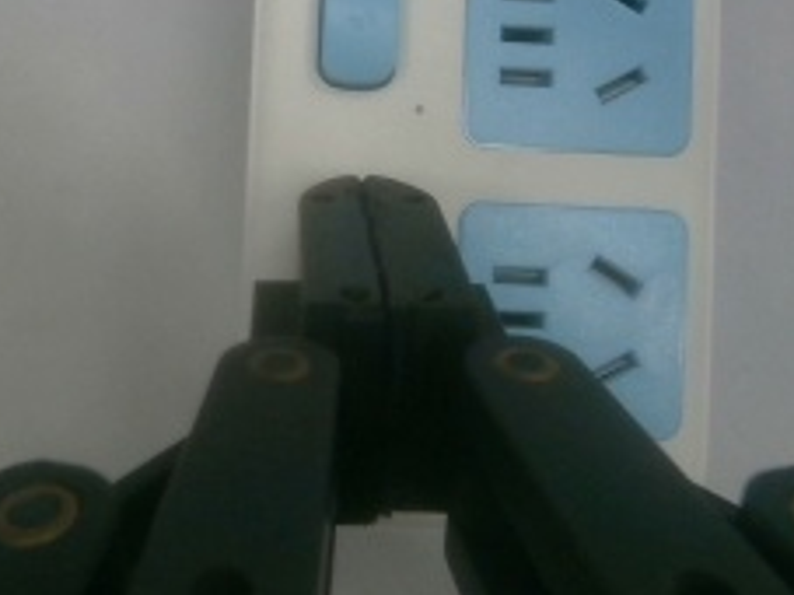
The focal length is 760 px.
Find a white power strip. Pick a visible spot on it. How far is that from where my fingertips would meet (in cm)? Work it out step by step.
Where the fingertips would meet: at (352, 233), depth ≈ 11.2 cm
White power strip: at (487, 54), depth ≈ 11.4 cm
Ahead = object depth - fingertip depth = 11.4 - 11.2 = 0.2 cm
Right of the fingertips ≈ 2.1 cm
Down from the fingertips ≈ -2.7 cm
Distance = sqrt(ahead^2 + right^2 + down^2) = sqrt(0.2^2 + 2.1^2 + (-2.7)^2) = 3.4 cm
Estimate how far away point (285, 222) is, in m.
0.09
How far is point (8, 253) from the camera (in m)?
0.14
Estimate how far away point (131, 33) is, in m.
0.14
